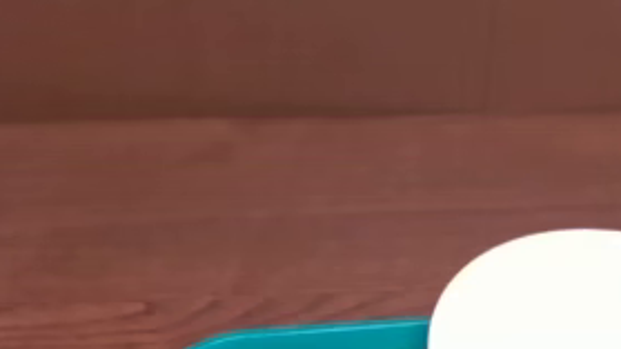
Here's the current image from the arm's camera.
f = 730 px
**Question:** need distance pixel column 143, row 341 to pixel column 90, row 23
Measure in mm. No need to be exact. Write numbers in words.
**Answer:** Three hundred nineteen millimetres.

**Question:** Figure out whether pixel column 90, row 23 or pixel column 143, row 341 is nearer the camera.
**Answer:** Pixel column 143, row 341.

**Question:** Give me the depth of pixel column 7, row 143. Measure in mm. No need to be exact. Write numbers in words.
**Answer:** Five hundred ninety-four millimetres.

**Question:** Find the depth of pixel column 297, row 10. Measure in mm. No need to be exact. Write numbers in words.
**Answer:** Five hundred ninety-one millimetres.

